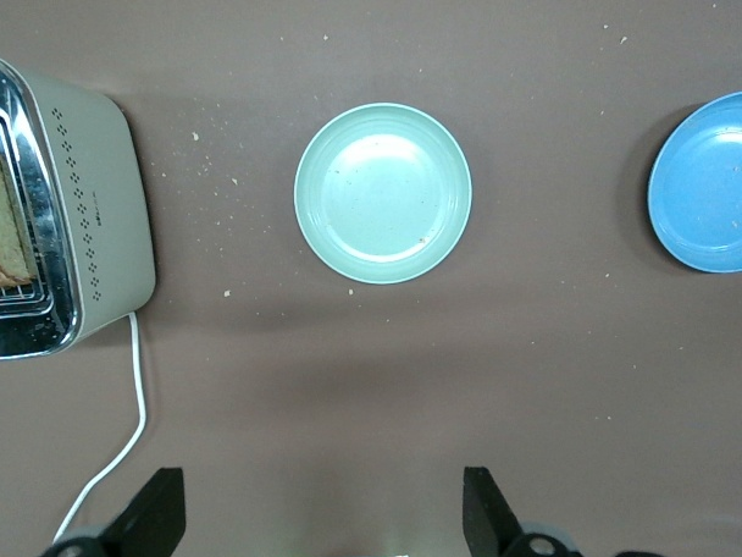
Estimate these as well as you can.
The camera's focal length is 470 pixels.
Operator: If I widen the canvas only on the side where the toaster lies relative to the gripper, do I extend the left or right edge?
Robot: Left.
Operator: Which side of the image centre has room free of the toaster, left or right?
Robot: Right.
